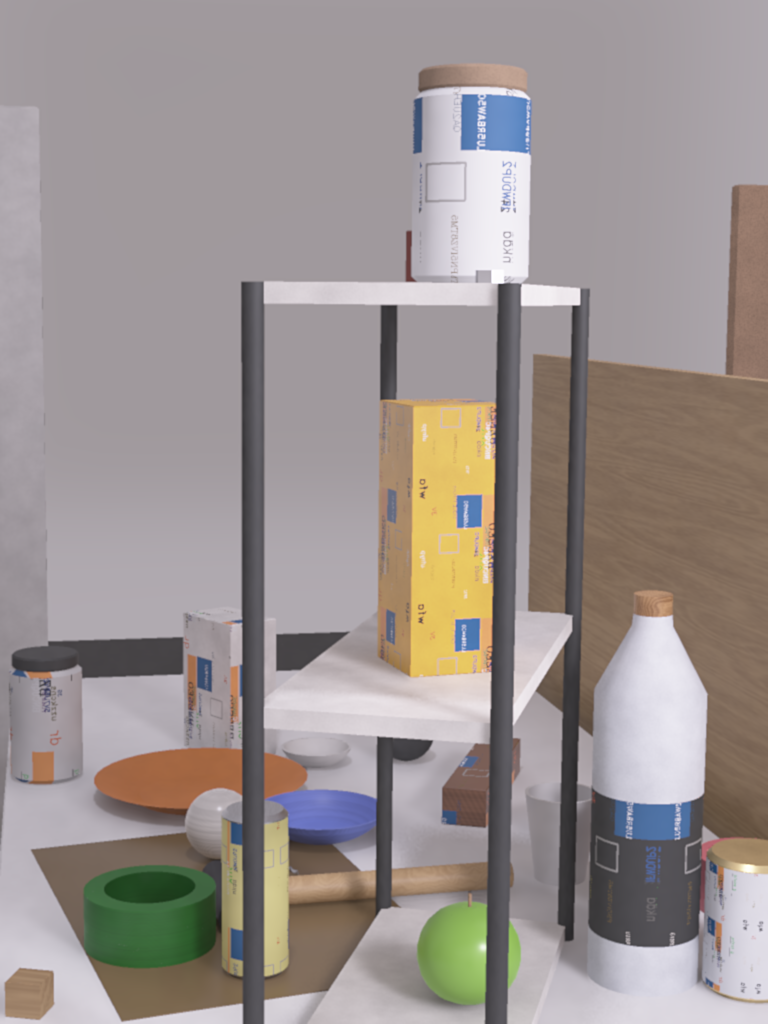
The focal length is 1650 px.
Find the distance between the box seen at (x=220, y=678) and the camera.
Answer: About 1.93 metres
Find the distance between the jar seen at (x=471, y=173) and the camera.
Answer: About 1.09 metres
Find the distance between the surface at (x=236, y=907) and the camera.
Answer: About 1.30 metres
